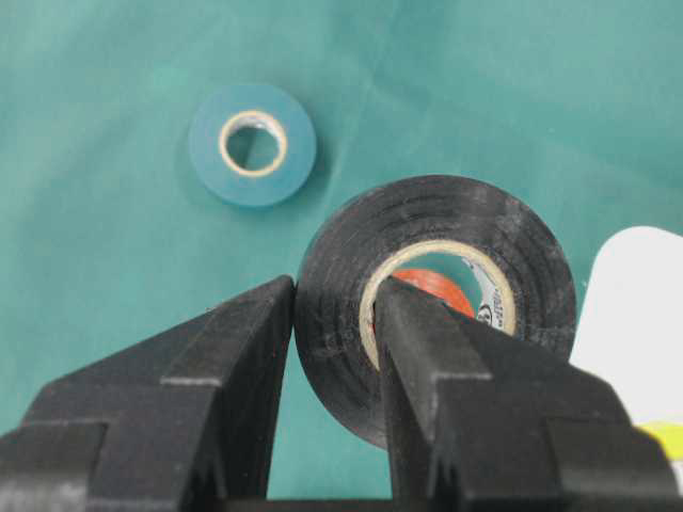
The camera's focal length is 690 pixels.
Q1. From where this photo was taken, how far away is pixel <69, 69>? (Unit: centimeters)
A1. 37.9 cm

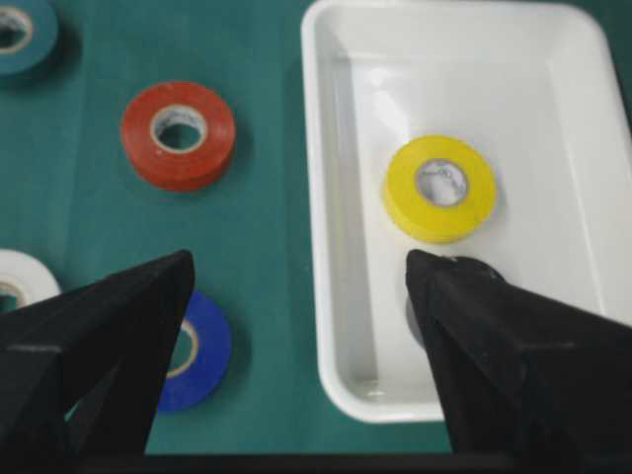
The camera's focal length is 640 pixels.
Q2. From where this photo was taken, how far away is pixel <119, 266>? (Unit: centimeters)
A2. 40.0 cm

